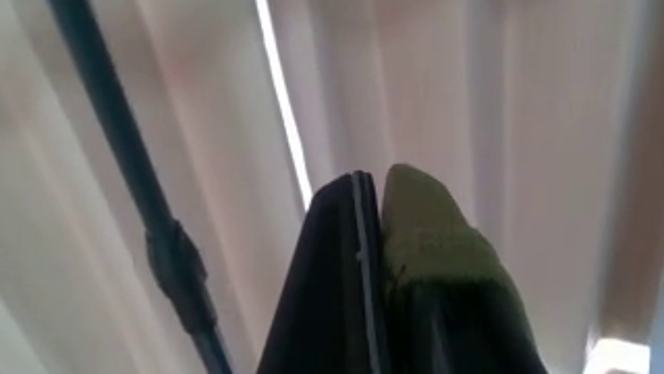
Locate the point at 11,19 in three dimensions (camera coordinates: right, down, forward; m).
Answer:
(-0.283, -0.146, 0.596)

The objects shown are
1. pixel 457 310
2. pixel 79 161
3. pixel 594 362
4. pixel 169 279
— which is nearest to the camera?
pixel 457 310

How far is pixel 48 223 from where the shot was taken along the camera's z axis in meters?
0.767

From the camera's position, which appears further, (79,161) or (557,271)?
(557,271)

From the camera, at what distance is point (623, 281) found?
3.357 ft

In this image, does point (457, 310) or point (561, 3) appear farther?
point (561, 3)

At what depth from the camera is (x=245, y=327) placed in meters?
0.962

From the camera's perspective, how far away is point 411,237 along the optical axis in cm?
11.4

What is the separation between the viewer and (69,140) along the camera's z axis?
680 millimetres

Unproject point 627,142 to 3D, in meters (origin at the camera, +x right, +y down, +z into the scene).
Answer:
(0.362, -0.054, 0.840)

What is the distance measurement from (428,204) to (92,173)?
0.644 metres

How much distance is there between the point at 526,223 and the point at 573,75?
0.746 feet

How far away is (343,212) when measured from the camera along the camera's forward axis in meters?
0.126

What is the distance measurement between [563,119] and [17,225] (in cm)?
65.1

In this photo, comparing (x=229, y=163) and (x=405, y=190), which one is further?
(x=229, y=163)

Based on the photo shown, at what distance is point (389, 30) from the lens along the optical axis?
71.3 centimetres

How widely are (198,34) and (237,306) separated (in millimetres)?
411

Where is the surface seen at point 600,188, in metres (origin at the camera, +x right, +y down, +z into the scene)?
(0.345, 0.002, 0.878)

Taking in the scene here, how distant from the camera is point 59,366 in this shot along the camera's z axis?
35.74 inches

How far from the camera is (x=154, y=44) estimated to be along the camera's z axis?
0.674 metres

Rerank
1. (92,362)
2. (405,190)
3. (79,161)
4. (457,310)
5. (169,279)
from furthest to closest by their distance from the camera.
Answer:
(92,362)
(79,161)
(169,279)
(405,190)
(457,310)

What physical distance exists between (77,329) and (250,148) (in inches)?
14.32
